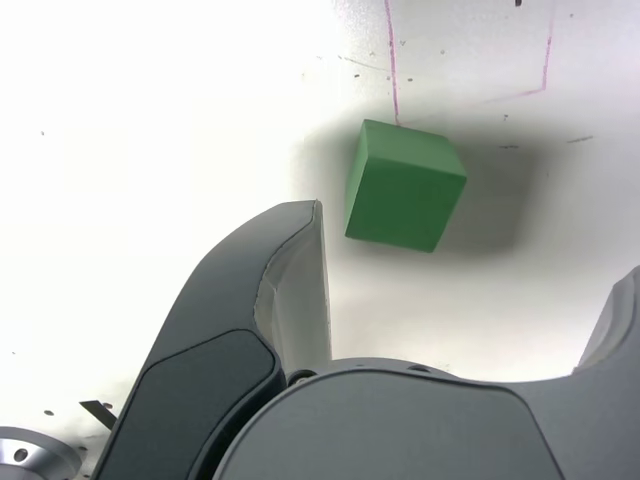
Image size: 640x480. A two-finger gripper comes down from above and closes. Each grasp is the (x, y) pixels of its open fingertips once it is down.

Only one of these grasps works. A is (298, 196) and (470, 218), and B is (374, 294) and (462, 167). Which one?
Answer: A

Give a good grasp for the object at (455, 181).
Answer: [[332, 238], [418, 75]]

